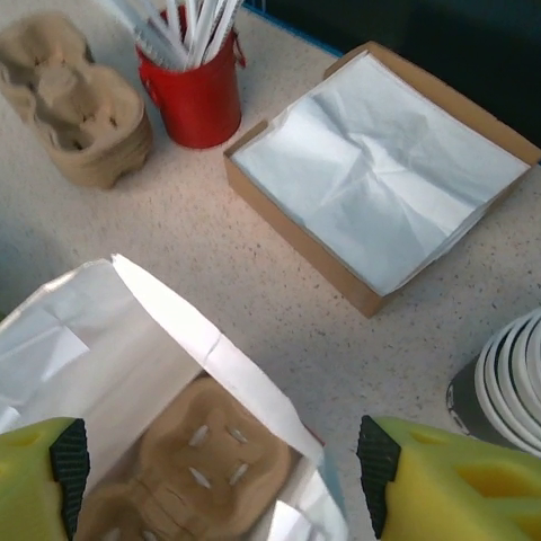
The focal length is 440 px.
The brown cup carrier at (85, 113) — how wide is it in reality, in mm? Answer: Roughly 100 millimetres
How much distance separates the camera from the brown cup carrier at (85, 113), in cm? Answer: Roughly 47.4 centimetres
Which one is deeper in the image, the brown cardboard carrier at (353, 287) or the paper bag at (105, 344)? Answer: The brown cardboard carrier
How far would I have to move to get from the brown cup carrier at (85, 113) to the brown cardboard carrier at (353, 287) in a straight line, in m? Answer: Roughly 0.333 metres
